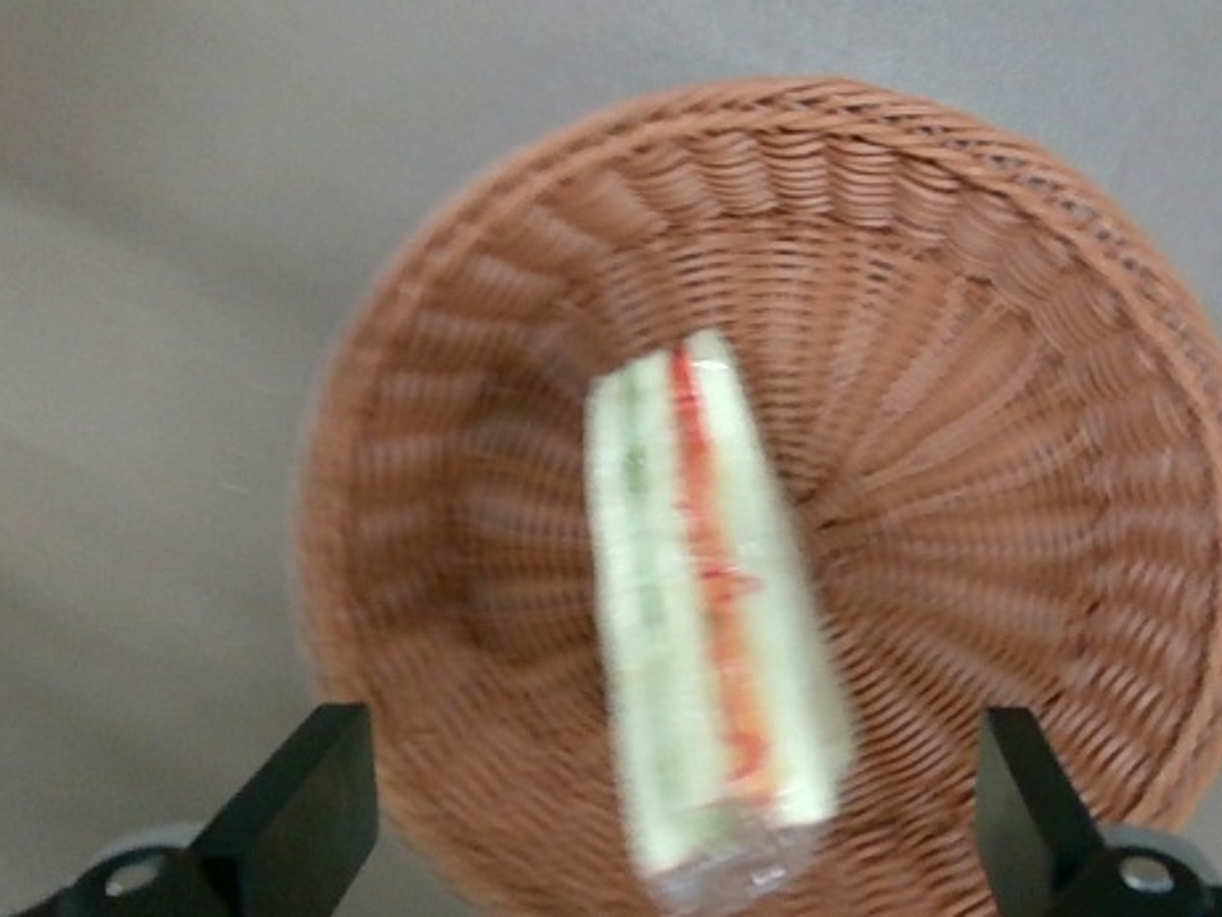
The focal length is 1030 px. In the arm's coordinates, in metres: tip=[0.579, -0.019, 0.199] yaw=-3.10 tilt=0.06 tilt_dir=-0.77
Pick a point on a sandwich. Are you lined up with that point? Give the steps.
Sandwich: pixel (709, 613)
Going straight down, the gripper lands at: (731, 533)
Gap right in the image ~ -0.005 m
Gap up in the image ~ -0.018 m
Image right, in the arm's axes = (cos(yaw), sin(yaw)) = (cos(-3.10), sin(-3.10)) = (-0.999, -0.042)
Image up, in the arm's axes = (-sin(yaw), cos(yaw)) = (0.042, -0.999)
Move = gap right * image right + gap up * image up = -0.005 * (-0.999, -0.042) + (-0.018) * (0.042, -0.999) = (0.004, 0.018) m
New position = tip + move = (0.579, -0.019) + (0.004, 0.018) = (0.583, -0.001) m
Length of the move = sqrt(0.004**2 + 0.018**2) = 0.018 m
Lined up (within 0.02 m)? 0.018 < 0.02, so yes
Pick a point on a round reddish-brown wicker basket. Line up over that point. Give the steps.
Round reddish-brown wicker basket: pixel (1048, 462)
Going straight down, the gripper lands at: (731, 533)
Gap right in the image ~ 0.100 m
Gap up in the image ~ 0.007 m
Image right, in the arm's axes = (cos(yaw), sin(yaw)) = (cos(-3.10), sin(-3.10)) = (-0.999, -0.042)
Image up, in the arm's axes = (-sin(yaw), cos(yaw)) = (0.042, -0.999)
Move = gap right * image right + gap up * image up = 0.100 * (-0.999, -0.042) + 0.007 * (0.042, -0.999) = (-0.100, -0.011) m
New position = tip + move = (0.579, -0.019) + (-0.100, -0.011) = (0.479, -0.030) m
Length of the move = sqrt((-0.100)**2 + (-0.011)**2) = 0.101 m
Lined up before the move (within 0.02 m)? 0.101 >= 0.02, so no
